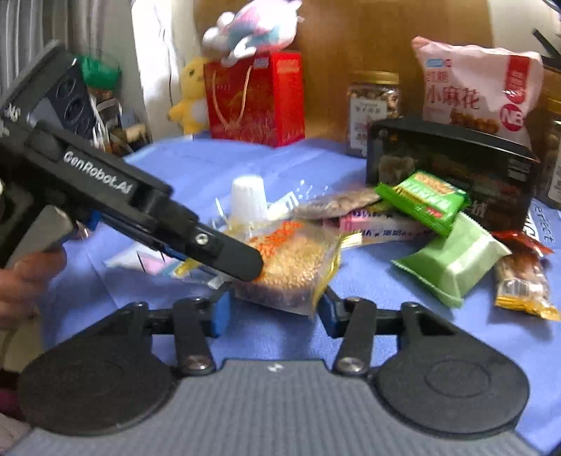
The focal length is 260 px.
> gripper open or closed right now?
It's open, with a wide gap between the two fingers.
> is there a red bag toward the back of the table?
Yes, there is.
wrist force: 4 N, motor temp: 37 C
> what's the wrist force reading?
4 N
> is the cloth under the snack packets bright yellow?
No, the tablecloth is blue.
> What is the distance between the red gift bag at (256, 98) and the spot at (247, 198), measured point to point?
about 12 inches
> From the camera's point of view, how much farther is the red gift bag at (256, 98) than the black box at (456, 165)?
about 10 inches
